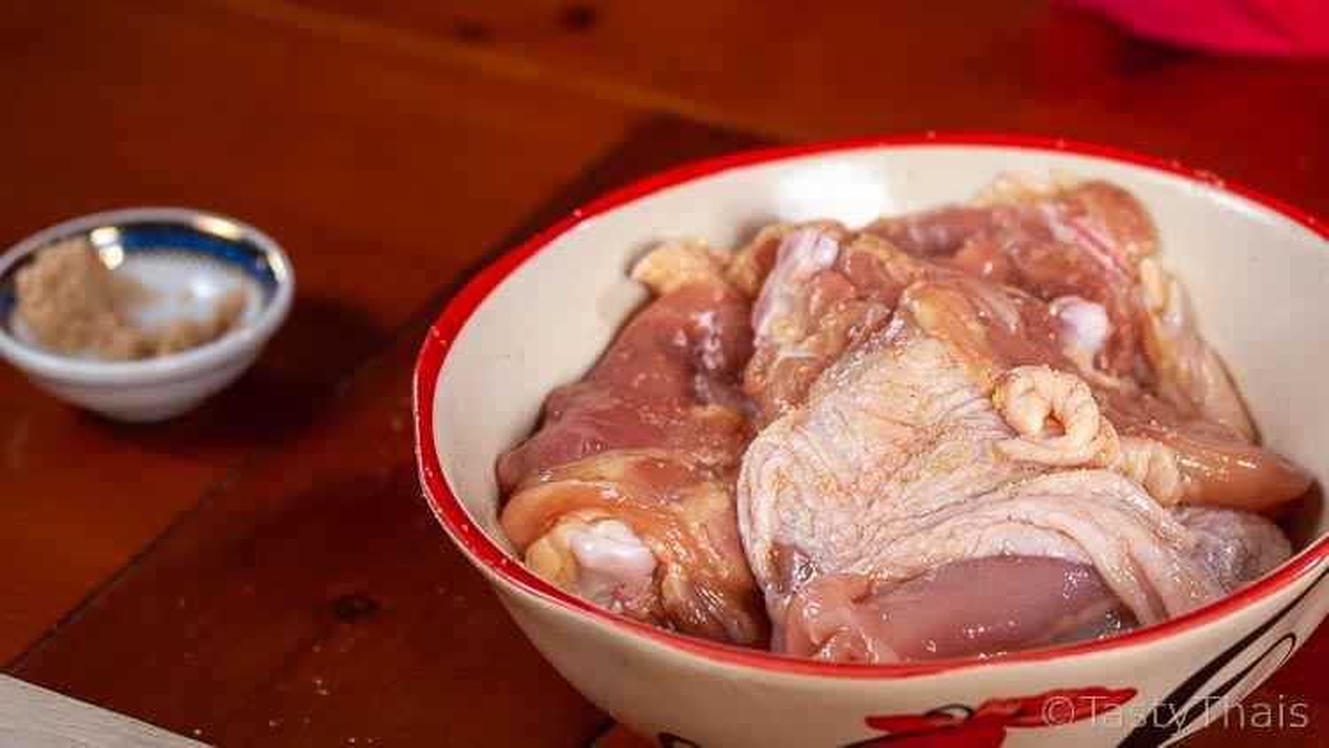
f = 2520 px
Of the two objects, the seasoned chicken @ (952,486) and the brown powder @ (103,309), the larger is the seasoned chicken.
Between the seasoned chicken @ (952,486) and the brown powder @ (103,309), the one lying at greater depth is the brown powder.
